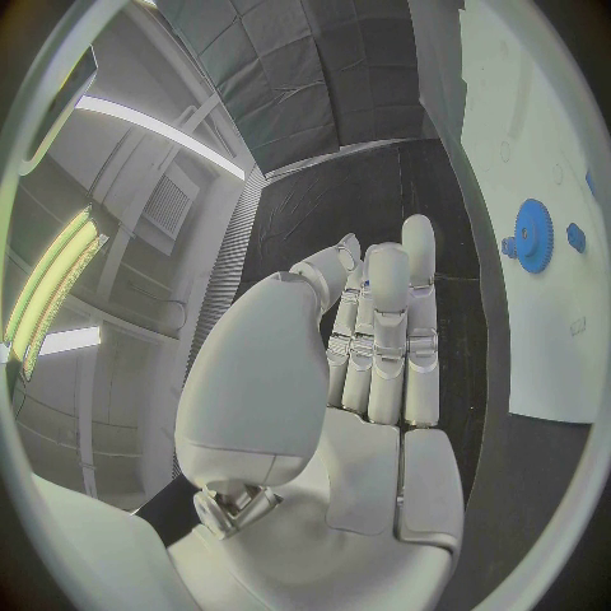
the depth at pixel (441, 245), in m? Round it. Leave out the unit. 0.65
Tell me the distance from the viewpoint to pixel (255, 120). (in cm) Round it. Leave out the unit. 90
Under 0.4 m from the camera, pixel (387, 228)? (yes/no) No
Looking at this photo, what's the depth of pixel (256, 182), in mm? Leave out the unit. 1456
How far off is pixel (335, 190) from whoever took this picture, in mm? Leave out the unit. 984
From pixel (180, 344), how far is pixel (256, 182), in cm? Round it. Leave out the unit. 139
